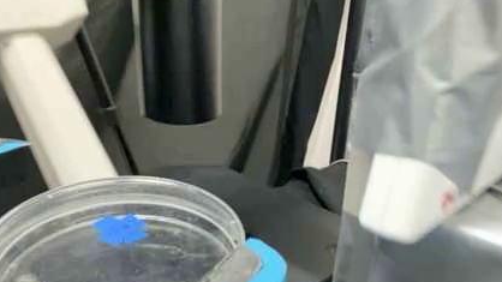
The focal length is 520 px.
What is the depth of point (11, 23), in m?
0.41
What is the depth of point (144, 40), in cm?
27.5
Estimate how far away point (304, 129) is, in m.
1.20
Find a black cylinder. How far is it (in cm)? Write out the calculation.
Location: (179, 15)
Edge pixels: (142, 54), (221, 54)
Span in the image = 221 - 142 = 79 px
Actual span: about 4.2 cm
Depth = focal length * actual span / span in the image = 520 * 4.2 / 79 = 27.6 cm
